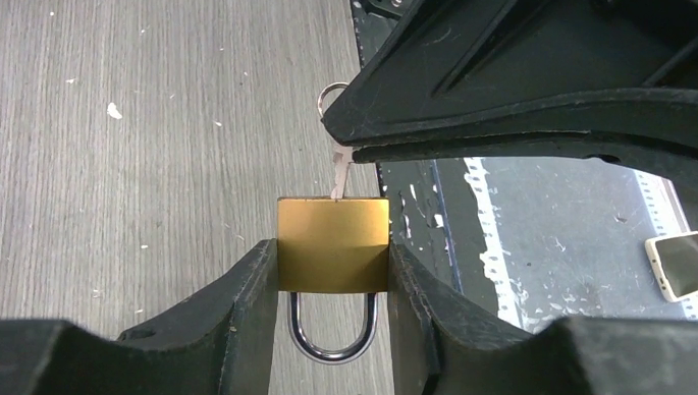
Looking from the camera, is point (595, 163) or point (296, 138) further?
point (595, 163)

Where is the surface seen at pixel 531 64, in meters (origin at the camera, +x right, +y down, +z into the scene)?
(0.048, -0.035, 0.117)

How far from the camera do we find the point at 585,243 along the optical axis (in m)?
0.487

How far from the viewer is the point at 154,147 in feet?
0.855

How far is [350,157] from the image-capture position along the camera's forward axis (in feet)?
0.469

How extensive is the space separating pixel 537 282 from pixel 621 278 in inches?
6.29

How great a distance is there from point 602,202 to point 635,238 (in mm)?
68

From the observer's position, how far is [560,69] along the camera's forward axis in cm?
11.3

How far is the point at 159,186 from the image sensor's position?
10.03 inches

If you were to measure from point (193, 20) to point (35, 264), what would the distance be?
19.0cm

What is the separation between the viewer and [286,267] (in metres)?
0.142

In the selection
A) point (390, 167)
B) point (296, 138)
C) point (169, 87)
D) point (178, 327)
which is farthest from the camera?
point (390, 167)

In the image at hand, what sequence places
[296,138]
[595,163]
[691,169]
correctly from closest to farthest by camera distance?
[691,169] < [296,138] < [595,163]

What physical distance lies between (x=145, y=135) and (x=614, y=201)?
551 mm

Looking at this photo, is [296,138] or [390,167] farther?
[390,167]

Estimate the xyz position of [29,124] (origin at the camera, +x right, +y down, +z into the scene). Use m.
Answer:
(-0.170, -0.039, 0.227)

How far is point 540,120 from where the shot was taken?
0.368 ft

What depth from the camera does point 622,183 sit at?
1.930 feet

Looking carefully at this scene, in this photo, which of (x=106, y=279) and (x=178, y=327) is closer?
(x=178, y=327)

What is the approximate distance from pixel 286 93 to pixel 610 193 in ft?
1.470

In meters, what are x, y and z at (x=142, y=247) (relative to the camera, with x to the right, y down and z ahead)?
(-0.114, 0.028, 0.238)

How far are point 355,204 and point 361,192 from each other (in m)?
0.197

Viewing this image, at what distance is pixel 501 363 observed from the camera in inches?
1.82
